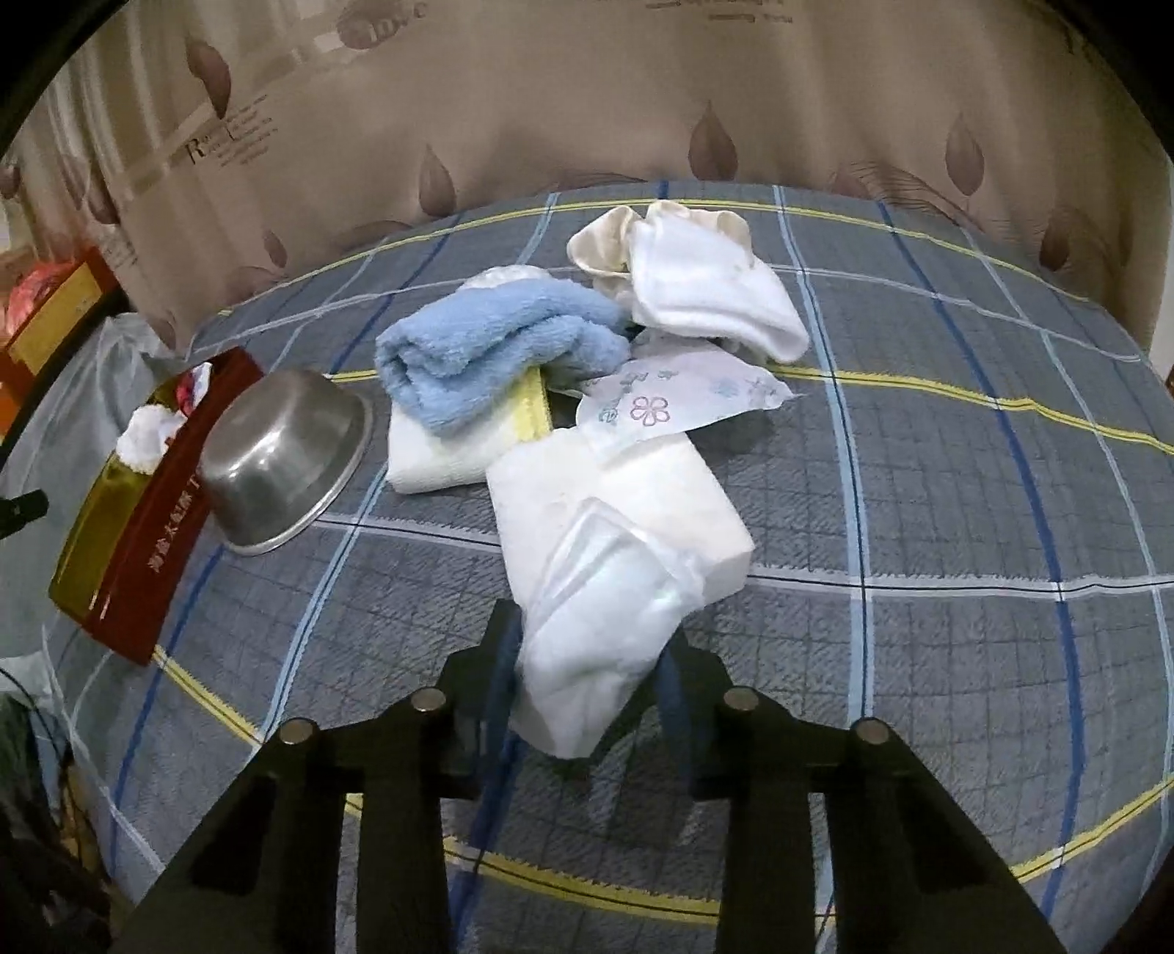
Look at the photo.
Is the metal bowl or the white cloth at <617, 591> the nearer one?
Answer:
The white cloth.
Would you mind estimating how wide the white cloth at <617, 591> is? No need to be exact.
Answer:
29 mm.
